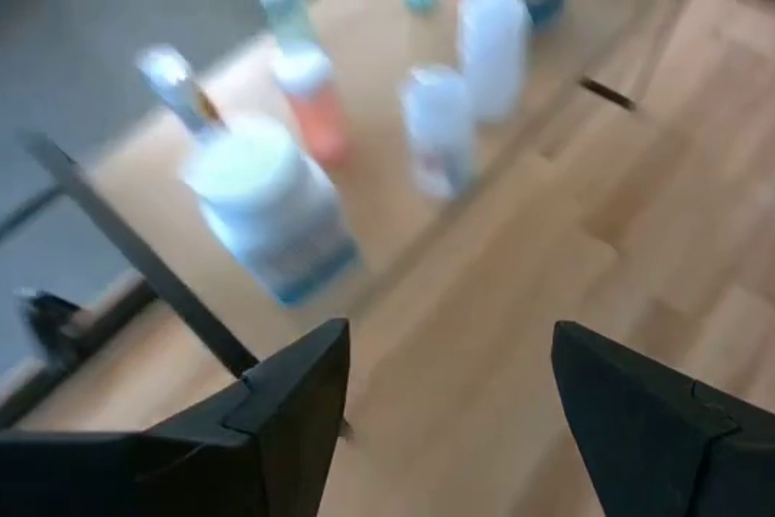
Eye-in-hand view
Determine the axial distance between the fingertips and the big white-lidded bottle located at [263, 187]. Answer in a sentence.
Along where the gripper points, the separation between its tips and the big white-lidded bottle located at [263, 187] is 6.2 centimetres.
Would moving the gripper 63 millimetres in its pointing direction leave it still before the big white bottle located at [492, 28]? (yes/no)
yes
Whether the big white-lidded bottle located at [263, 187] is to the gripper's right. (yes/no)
no
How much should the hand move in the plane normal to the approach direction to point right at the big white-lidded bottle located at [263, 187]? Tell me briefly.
Go 6.3 centimetres to the left and 2.5 centimetres up.
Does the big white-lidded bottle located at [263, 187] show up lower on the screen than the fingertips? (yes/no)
No.
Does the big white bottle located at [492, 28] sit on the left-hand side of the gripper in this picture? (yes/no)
no
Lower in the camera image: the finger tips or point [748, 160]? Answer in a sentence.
The finger tips are lower in the camera image.
